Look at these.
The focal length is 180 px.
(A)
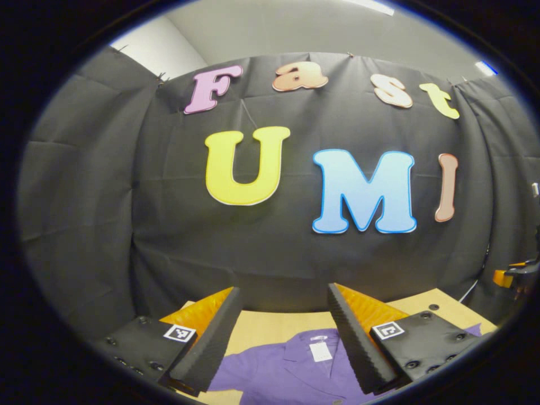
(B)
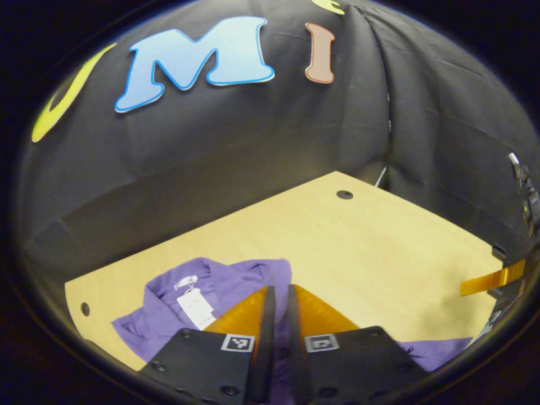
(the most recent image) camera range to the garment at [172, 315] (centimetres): 22.8
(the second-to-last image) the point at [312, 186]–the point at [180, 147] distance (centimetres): 70.7
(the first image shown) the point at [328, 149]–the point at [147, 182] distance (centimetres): 95.1
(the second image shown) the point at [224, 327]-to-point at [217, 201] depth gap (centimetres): 42.4
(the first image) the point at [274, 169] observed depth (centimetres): 68.8
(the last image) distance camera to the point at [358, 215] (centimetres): 45.4
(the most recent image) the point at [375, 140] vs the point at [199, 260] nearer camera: point at [199, 260]
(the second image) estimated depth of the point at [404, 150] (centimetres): 55.3
